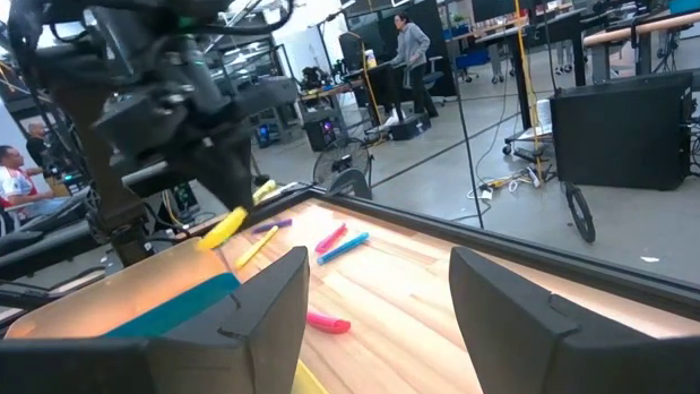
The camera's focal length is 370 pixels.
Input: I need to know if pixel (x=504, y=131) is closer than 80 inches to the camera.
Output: No.
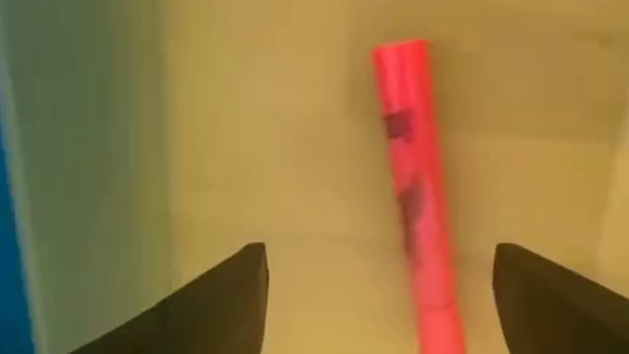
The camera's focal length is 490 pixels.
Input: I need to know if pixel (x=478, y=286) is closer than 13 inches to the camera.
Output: Yes.
